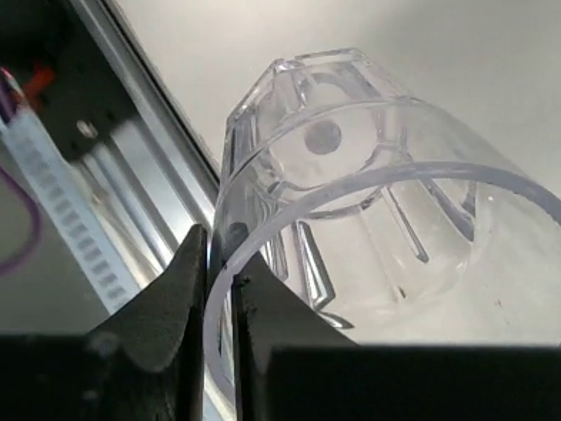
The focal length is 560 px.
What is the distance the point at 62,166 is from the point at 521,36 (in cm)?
30.8

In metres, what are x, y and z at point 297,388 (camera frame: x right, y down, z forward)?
(0.001, 0.010, 0.034)

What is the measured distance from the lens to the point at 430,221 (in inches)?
8.81

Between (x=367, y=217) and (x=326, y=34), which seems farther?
(x=326, y=34)

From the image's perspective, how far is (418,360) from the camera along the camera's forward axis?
0.115ft

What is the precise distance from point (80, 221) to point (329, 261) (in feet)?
0.799

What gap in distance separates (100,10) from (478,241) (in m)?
0.278

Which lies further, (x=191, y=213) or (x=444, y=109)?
(x=191, y=213)

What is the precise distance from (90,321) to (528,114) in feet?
1.088

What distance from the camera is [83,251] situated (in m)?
0.412

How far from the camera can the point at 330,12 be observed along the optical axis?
0.309 metres

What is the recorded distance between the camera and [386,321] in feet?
0.768

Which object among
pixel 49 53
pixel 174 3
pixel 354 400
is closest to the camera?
pixel 354 400

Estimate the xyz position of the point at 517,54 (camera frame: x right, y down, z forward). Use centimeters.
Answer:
(11.8, -7.8, 28.6)

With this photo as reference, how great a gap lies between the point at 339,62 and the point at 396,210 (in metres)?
0.121

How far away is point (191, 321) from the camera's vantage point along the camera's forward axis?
0.290 ft

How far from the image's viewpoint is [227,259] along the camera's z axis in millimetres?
113

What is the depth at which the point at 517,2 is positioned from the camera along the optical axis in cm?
27.9

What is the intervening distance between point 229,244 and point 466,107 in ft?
0.718

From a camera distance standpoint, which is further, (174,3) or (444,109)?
(174,3)

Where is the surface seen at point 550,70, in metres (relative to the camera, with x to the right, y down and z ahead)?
(0.133, -0.069, 0.283)

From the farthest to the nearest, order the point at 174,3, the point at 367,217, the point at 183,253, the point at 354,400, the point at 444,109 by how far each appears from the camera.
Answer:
the point at 174,3 → the point at 444,109 → the point at 367,217 → the point at 183,253 → the point at 354,400

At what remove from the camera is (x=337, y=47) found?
313mm
